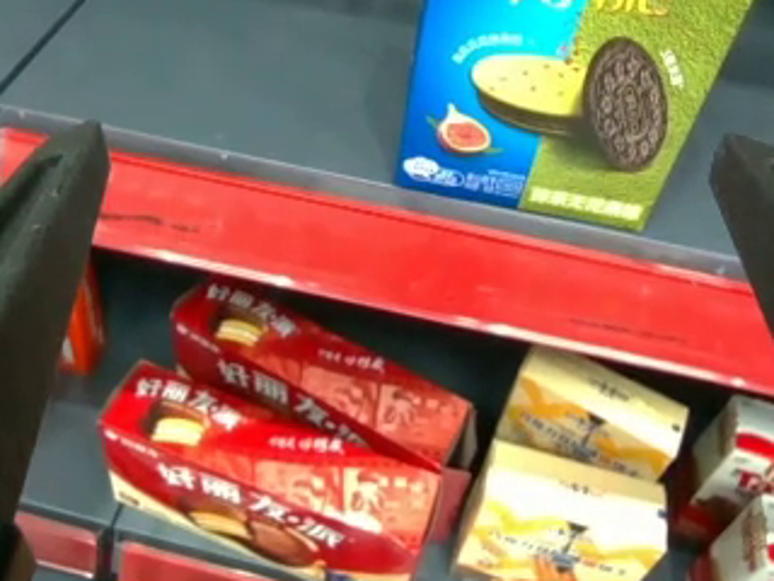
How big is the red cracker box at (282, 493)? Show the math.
Physical size ≈ 22.4 cm
Edges: (102, 424), (422, 547)
Apparent size = sqrt((422 - 102)^2 + (547 - 424)^2) = 343 px
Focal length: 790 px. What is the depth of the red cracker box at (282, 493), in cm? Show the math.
Distance = focal length * physical size / apparent size = 790 * 22.4 / 343 = 51.6 cm
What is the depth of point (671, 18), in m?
0.220
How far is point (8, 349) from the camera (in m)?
0.085
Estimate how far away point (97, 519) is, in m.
0.588
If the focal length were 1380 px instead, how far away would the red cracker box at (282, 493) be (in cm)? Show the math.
Distance = focal length * physical size / apparent size = 1380 * 22.4 / 343 = 90.1 cm
